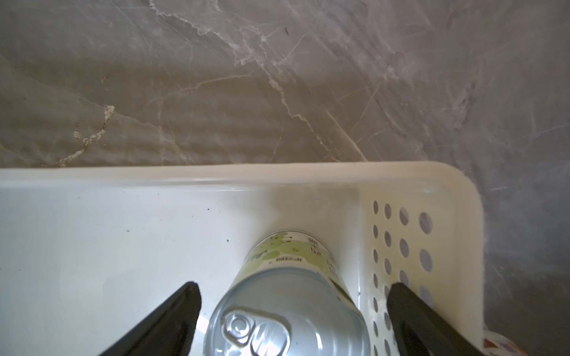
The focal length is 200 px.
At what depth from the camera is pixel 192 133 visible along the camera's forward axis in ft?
0.503

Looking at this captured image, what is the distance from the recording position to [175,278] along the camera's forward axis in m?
0.153

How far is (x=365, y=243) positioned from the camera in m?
0.145

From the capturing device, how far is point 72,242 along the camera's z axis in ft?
0.499

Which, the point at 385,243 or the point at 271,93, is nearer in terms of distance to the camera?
the point at 385,243

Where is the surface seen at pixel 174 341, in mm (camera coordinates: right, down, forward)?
(-47, 62, 82)

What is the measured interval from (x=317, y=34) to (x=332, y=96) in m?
0.046

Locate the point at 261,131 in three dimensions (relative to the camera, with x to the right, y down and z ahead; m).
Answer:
(-0.020, -0.034, 0.154)

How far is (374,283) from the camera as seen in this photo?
12.9 centimetres

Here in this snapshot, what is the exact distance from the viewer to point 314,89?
15.5cm

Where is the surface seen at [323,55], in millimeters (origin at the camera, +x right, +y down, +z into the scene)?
(27, -89, 155)

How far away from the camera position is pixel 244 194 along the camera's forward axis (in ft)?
0.498

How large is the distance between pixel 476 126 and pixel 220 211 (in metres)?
0.207

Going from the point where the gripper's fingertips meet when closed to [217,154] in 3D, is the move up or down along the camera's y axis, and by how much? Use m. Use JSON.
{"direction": "up", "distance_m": 0.068}

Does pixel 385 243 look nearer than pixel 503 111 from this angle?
Yes

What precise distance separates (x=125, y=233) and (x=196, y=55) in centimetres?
13.8

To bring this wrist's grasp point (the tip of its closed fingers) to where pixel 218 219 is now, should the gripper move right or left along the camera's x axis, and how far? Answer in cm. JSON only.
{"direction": "left", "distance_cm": 5.4}

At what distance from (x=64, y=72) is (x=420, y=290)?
268mm

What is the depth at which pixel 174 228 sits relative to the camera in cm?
15.3

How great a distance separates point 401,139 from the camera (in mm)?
154

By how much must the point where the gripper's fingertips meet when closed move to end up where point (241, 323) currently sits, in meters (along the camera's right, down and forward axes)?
(-0.020, 0.005, -0.012)

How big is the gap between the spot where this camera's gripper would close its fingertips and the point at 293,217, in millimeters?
61

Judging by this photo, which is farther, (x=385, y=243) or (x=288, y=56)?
(x=288, y=56)

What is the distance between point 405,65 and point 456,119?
0.055 meters

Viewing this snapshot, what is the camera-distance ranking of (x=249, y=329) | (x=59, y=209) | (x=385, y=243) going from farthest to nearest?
(x=59, y=209)
(x=385, y=243)
(x=249, y=329)

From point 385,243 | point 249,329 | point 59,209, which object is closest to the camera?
point 249,329

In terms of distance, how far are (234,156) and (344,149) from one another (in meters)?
0.084
